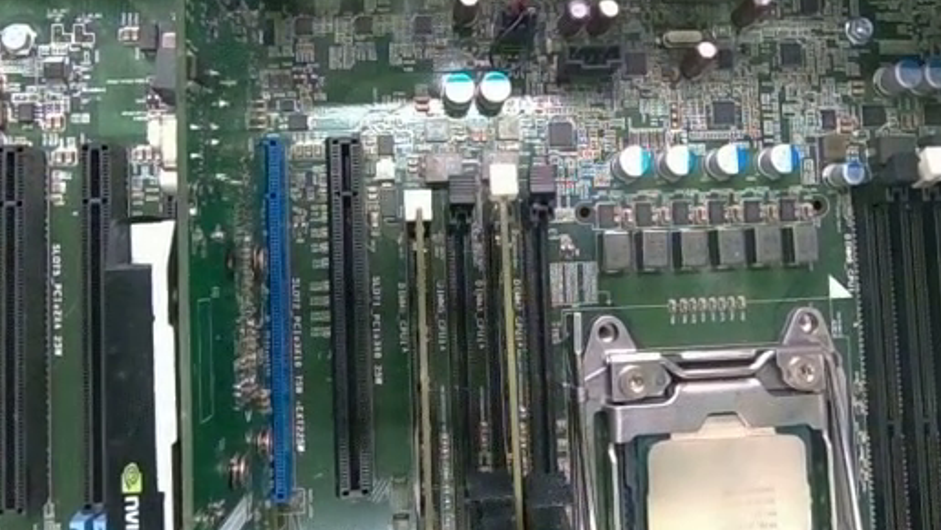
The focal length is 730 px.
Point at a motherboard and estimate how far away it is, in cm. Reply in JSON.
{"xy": [695, 106], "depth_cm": 20.0}
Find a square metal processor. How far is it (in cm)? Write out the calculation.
Location: (731, 498)
Edge pixels: (647, 498), (810, 496)
Apparent span = √((810 - 647)² + (498 - 496)²) = 163 px
Real span ≈ 4.3 cm
Depth = focal length × real span / apparent span = 730 × 4.3 / 163 = 19.3 cm
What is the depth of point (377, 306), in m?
0.189
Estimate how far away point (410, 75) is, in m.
0.194
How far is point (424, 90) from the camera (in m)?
0.194
